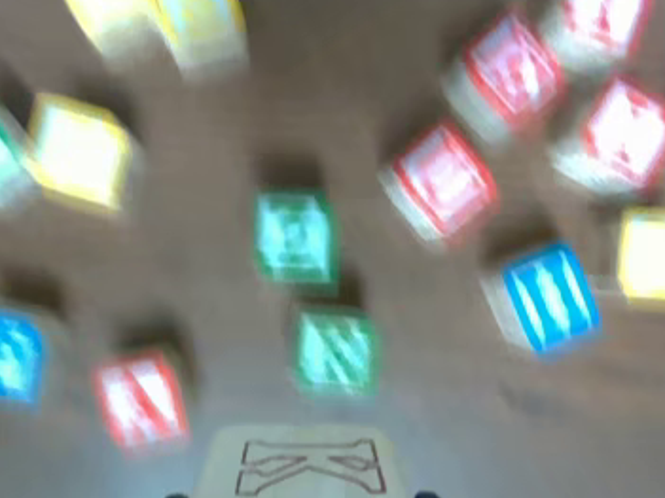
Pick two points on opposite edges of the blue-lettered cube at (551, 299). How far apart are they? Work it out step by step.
True size: about 3.7 cm
Opposite edges: (499, 323), (588, 284)
Apparent size = sqrt((588 - 499)^2 + (323 - 284)^2) = 97 px
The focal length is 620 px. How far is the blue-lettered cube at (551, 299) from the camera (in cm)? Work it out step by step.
Depth = focal length * true size / apparent size = 620 * 3.7 / 97 = 23.6 cm
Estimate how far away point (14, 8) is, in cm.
25.8
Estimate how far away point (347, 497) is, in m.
0.08
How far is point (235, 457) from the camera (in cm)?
9.1
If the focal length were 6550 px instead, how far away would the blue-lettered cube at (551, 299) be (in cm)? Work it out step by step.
Depth = focal length * true size / apparent size = 6550 * 3.7 / 97 = 249.8 cm
